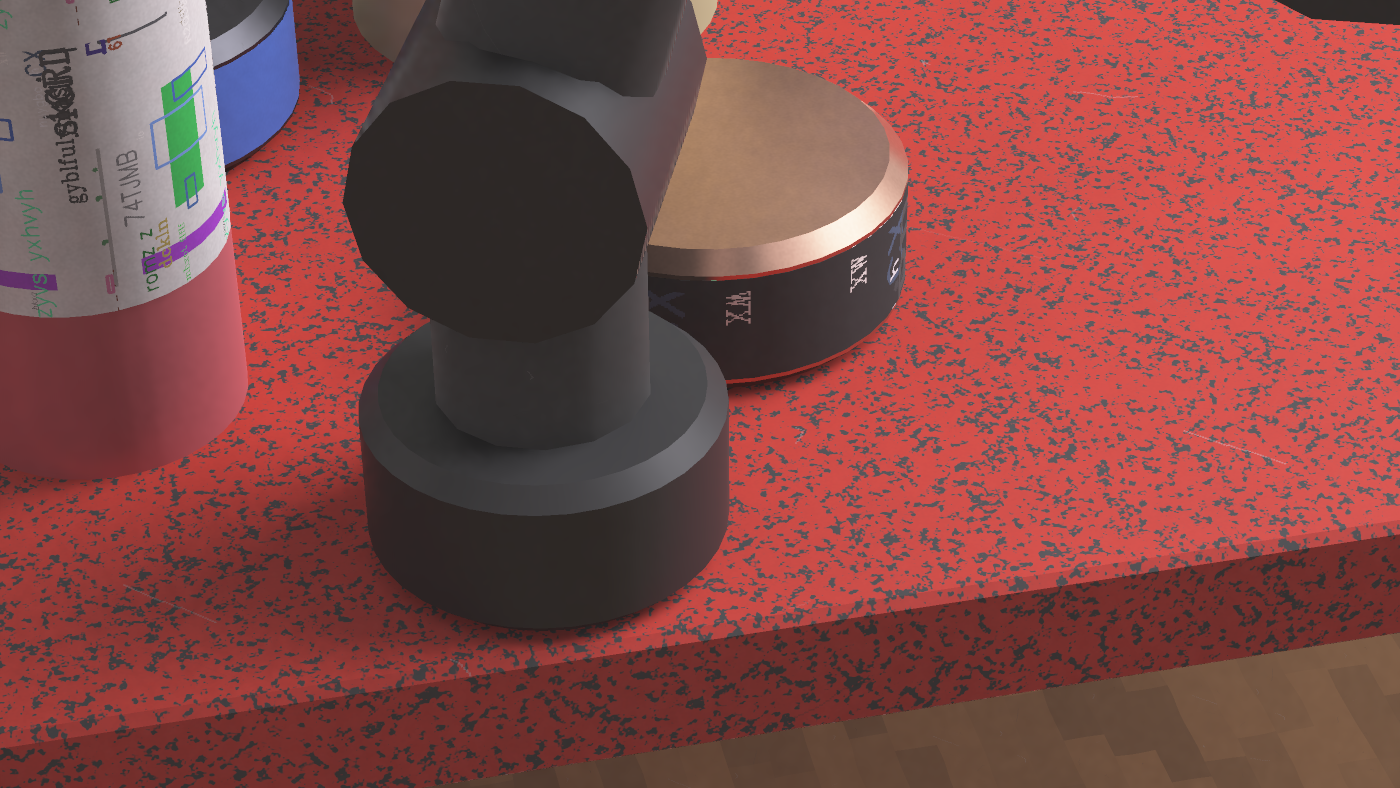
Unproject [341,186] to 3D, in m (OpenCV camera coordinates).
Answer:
(-0.082, -0.048, 0.742)

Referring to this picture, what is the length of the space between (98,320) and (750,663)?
14.4 centimetres

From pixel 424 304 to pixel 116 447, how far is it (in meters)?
0.104

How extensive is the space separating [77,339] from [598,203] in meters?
0.132

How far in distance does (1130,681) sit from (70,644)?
1387mm

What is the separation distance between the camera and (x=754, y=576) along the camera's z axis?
62.6 centimetres

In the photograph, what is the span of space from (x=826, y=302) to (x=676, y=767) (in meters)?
1.239

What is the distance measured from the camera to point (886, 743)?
74.74 inches

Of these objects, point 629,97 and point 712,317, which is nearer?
point 629,97

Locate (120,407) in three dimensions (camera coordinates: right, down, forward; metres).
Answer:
(-0.116, 0.003, 0.644)

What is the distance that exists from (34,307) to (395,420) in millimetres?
78

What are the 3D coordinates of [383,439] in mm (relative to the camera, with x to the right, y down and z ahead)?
(-60, 9, 608)

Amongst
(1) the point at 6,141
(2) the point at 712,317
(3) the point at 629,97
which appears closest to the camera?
(3) the point at 629,97

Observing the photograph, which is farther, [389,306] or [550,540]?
[389,306]

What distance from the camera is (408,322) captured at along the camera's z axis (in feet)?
2.287

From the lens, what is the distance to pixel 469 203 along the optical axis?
0.561 meters

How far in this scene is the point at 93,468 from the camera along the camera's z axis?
25.65 inches

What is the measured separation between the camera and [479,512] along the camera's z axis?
594 mm

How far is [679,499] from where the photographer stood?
1.984 feet

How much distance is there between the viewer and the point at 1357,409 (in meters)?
0.668

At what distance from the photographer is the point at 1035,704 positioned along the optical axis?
6.315 ft

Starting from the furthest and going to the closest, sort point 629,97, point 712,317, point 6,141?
point 712,317 → point 6,141 → point 629,97

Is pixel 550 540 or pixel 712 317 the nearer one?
pixel 550 540
